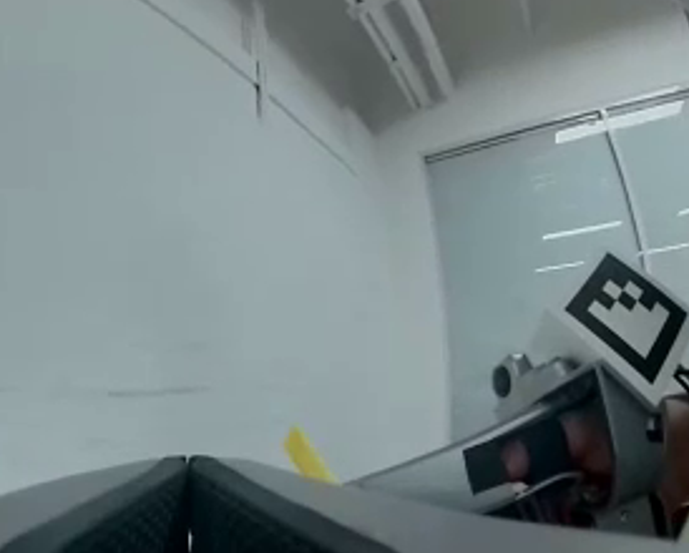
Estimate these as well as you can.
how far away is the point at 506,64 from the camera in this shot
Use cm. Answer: 223.9cm
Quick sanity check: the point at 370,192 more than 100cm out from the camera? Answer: yes
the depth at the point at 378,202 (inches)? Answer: 85.4in
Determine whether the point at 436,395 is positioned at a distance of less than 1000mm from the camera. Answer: no
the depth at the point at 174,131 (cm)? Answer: 85.4cm
